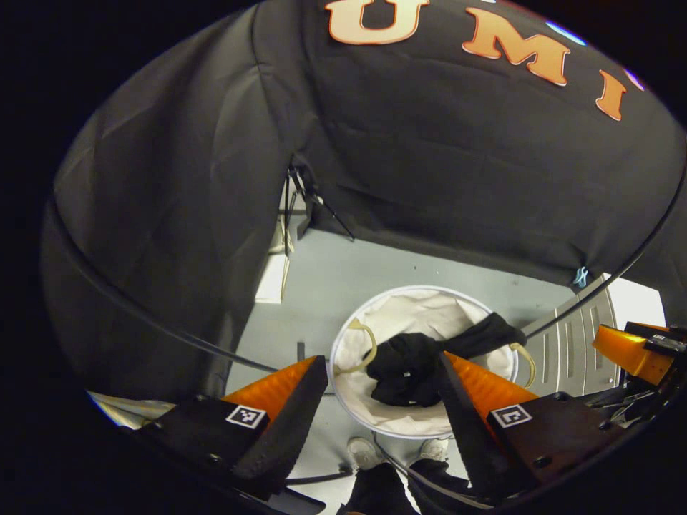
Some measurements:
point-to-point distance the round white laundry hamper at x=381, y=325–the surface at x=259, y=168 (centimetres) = 79.3
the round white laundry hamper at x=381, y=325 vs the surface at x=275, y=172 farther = surface at x=275, y=172
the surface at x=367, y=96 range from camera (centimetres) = 63.4
